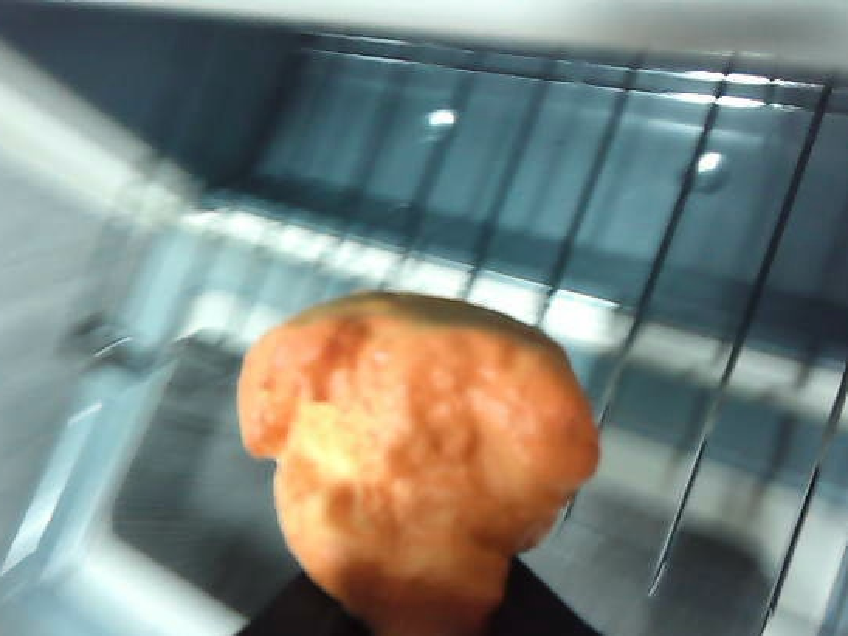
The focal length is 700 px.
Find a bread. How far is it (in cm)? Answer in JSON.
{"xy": [425, 425], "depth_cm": 8.1}
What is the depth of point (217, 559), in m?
0.295
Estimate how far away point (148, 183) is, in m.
0.263
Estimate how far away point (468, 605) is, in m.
0.083
